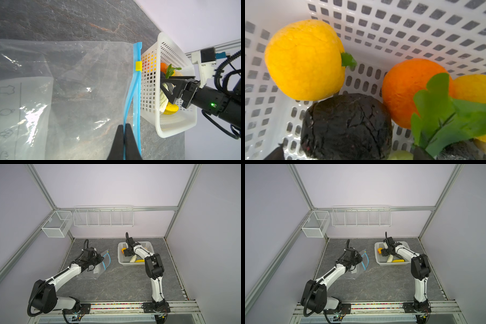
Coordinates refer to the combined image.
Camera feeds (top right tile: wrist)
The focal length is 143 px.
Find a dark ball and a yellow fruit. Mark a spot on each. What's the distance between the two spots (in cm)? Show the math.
Dark ball: at (345, 127), depth ≈ 10.1 cm
Yellow fruit: at (303, 59), depth ≈ 9.6 cm
Gap in the image plane ≈ 5.3 cm
Depth gap = 10.1 - 9.6 = 0.5 cm
Distance = √(gap in the image plane² + depth gap²) = √(5.3² + 0.5²) = 5.3 cm
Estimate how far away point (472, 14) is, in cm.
8.0
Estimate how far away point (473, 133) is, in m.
0.108
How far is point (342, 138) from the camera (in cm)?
9.9
